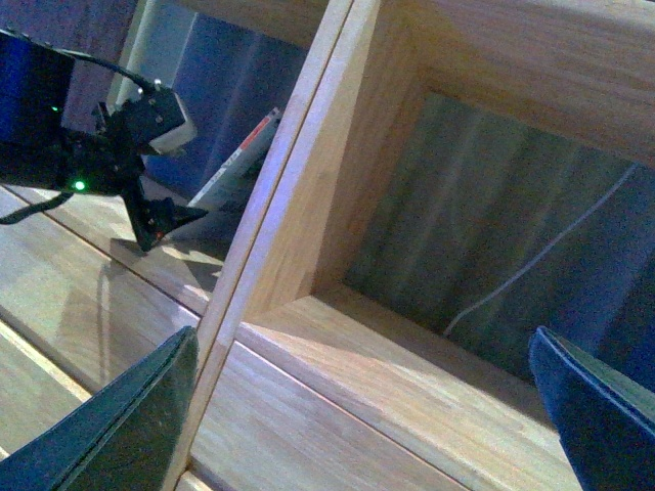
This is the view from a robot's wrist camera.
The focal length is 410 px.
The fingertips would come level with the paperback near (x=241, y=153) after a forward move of 0.359 m.
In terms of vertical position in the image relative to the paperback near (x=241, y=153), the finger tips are further down.
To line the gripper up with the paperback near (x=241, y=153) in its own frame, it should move 0.103 m left and 0.061 m down.
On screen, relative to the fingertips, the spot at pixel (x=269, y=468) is lower.
